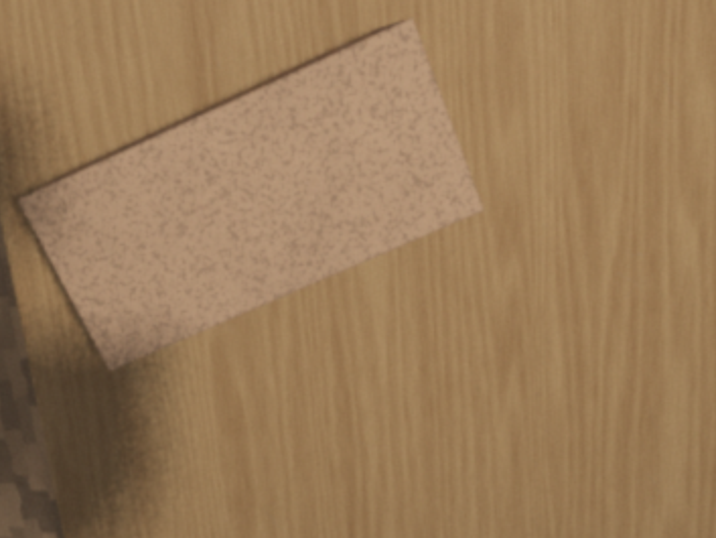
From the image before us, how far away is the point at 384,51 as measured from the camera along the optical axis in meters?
0.348

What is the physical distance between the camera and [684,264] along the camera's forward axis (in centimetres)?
49.5

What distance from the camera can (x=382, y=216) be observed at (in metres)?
0.367

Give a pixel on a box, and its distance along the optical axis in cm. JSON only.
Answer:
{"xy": [256, 195], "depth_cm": 35.7}

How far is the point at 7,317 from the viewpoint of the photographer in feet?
3.561

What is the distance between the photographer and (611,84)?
1.511ft

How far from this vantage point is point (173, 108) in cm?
42.9

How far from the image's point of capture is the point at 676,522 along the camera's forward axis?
54.4 cm

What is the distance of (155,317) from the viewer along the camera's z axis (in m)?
0.365
